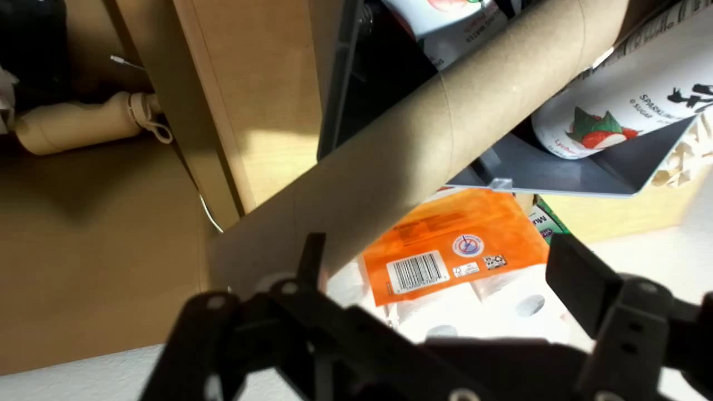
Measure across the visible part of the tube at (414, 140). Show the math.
Physical size ≈ 4.4 cm
Endpoints: (391, 108), (445, 181)
Size in the image = √((445 - 391)² + (181 - 108)²) = 91 px
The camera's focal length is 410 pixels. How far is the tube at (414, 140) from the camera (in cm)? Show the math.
Distance = focal length × physical size / size in the image = 410 × 4.4 / 91 = 19.8 cm
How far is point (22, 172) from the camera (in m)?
0.808
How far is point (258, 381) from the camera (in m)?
0.729
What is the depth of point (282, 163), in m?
0.648
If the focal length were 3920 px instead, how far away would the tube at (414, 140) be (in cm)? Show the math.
Distance = focal length × physical size / size in the image = 3920 × 4.4 / 91 = 189.5 cm
